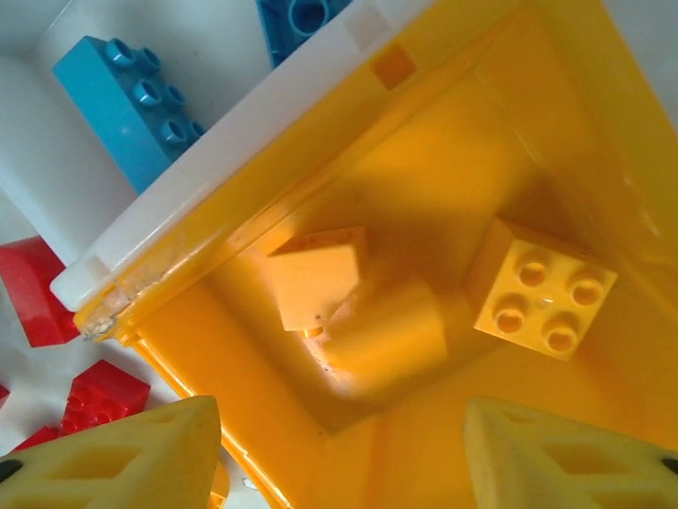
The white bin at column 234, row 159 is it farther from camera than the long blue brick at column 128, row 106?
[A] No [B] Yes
[A] No
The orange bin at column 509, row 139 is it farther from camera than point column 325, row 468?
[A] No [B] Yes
[A] No
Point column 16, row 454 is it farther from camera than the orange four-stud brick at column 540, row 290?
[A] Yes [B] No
[B] No
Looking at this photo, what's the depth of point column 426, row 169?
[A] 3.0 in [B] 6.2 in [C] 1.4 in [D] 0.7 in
[B] 6.2 in
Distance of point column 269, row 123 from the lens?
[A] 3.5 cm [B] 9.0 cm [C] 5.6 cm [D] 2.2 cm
[B] 9.0 cm
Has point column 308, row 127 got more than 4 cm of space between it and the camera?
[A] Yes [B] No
[A] Yes
